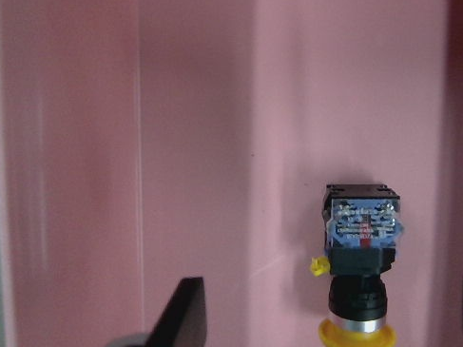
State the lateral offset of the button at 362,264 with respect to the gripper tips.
Right: 1.6 centimetres
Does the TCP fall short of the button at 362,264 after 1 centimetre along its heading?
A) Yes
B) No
A) Yes
